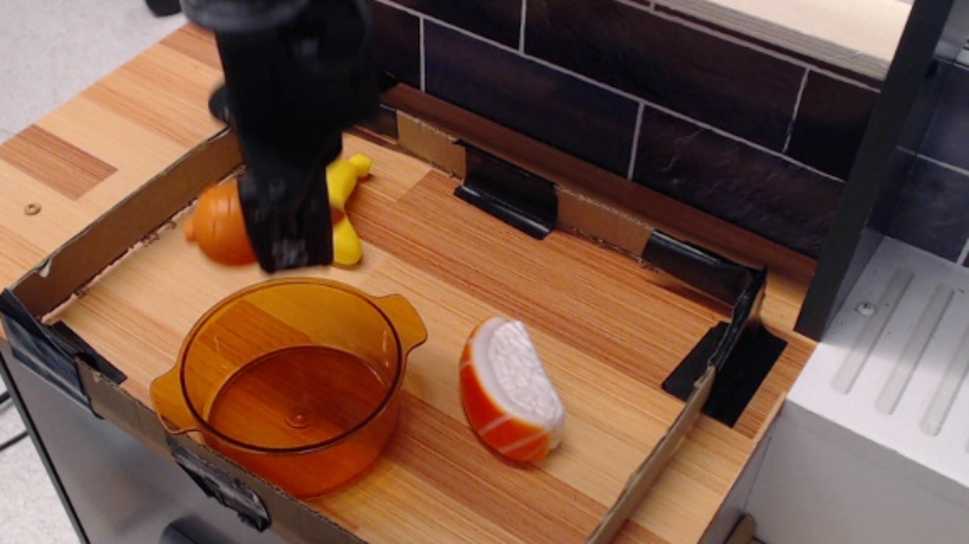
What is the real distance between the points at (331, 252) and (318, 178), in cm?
3.0
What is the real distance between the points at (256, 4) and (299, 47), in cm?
1.9
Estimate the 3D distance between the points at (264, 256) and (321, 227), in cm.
2.4
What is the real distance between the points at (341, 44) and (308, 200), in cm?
5.2
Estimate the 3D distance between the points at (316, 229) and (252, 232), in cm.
2.1
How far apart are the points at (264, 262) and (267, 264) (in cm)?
0.3
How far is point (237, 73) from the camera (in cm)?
30.9
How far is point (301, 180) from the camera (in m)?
0.312
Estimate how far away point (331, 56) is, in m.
0.309
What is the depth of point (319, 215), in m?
0.334
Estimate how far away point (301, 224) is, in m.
0.336
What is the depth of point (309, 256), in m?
0.360
